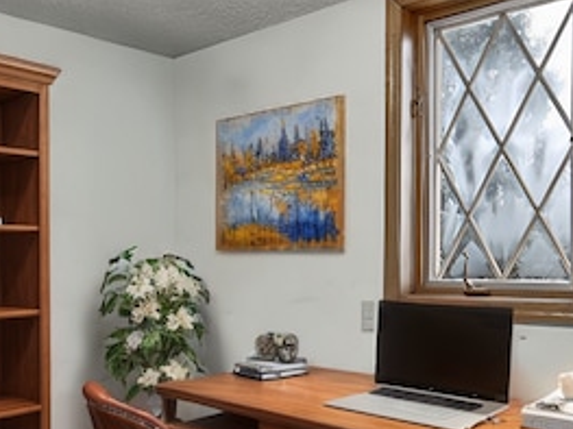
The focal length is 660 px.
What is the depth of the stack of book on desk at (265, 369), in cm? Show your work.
Edges: (232, 368), (308, 371)
True size ≈ 31.8 cm
Size in the image = √((308 − 232)² + (371 − 368)²) = 76 px
Depth = focal length × true size ÷ size in the image = 660 × 31.8 ÷ 76 = 276.2 cm
